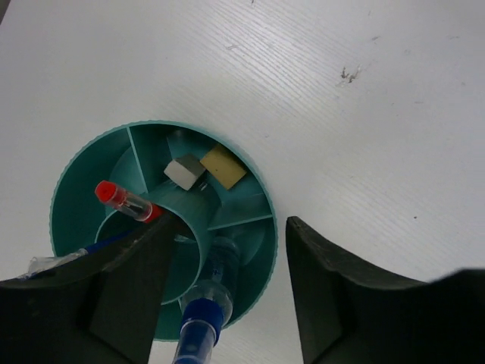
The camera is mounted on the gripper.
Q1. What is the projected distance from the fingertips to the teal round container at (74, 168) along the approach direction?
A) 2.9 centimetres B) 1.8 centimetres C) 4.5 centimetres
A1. C

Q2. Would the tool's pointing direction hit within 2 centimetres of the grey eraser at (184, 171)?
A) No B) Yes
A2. A

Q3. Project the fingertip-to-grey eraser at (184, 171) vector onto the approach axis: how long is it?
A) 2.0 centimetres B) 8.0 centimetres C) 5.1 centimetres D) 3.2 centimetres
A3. C

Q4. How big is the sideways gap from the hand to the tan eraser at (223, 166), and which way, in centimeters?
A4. left: 0.7 centimetres

